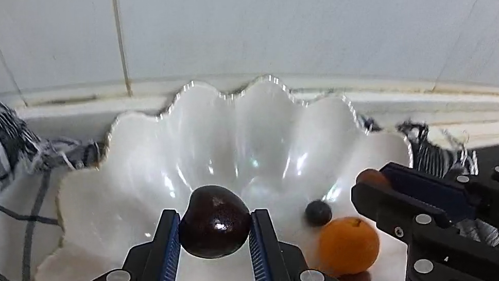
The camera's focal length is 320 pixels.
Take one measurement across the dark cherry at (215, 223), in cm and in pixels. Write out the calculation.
Physical span ≈ 2.8 cm
Endpoints: (202, 257), (229, 190)
Span in the image = √((229 − 202)² + (257 − 190)²) = 72 px
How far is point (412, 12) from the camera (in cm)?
23.3
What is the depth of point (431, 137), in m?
0.33
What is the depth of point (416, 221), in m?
0.10
